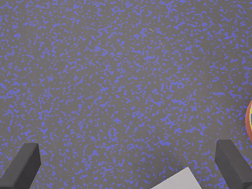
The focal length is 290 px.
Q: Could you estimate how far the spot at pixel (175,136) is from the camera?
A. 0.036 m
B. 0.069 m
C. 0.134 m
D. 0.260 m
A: D
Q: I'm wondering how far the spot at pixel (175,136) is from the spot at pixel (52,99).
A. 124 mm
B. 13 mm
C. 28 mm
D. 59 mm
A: A
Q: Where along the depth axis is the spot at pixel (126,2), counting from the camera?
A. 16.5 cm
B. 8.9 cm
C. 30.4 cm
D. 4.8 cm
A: C
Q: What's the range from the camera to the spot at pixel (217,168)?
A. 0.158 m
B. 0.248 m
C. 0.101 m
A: B
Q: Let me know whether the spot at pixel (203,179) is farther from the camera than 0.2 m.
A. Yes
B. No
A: A
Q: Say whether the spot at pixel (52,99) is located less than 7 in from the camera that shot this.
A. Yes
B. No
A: B
